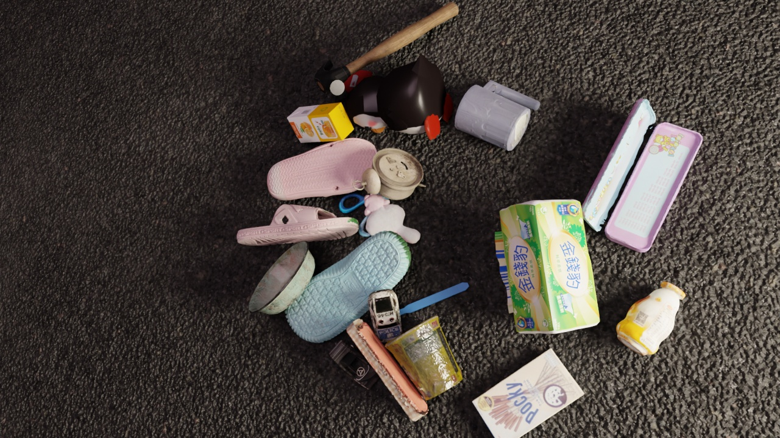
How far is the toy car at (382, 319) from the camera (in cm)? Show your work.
Opposite edges: (381, 290), (389, 341)
Real size ≈ 8.5 cm
Apparent size = √((389 - 381)² + (341 - 290)²) = 52 px
Focal length ≈ 560 px
Depth = focal length · real size / apparent size = 560 · 8.5 / 52 = 91.5 cm
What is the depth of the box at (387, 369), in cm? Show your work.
Opposite edges: (353, 322), (422, 416)
Real size ≈ 18.8 cm
Apparent size = √((422 - 353)² + (416 - 322)²) = 117 px
Depth = focal length · real size / apparent size = 560 · 18.8 / 117 = 90.0 cm
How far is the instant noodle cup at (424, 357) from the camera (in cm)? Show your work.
Opposite edges: (410, 329), (446, 391)
Real size ≈ 11.3 cm
Apparent size = √((446 - 410)² + (391 - 329)²) = 72 px
Depth = focal length · real size / apparent size = 560 · 11.3 / 72 = 87.9 cm
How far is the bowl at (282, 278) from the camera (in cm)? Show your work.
Opposite edges: (307, 243), (250, 311)
Real size ≈ 15.8 cm
Apparent size = √((307 - 250)² + (311 - 243)²) = 89 px
Depth = focal length · real size / apparent size = 560 · 15.8 / 89 = 99.4 cm
